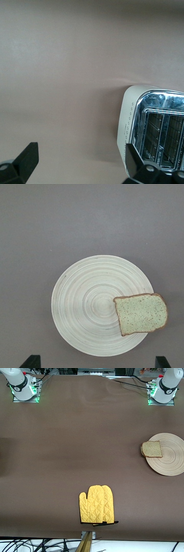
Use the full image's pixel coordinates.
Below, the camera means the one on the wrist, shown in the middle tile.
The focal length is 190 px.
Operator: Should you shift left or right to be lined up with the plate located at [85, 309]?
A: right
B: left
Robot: B: left
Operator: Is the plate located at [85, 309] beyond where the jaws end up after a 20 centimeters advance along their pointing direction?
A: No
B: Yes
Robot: B: Yes
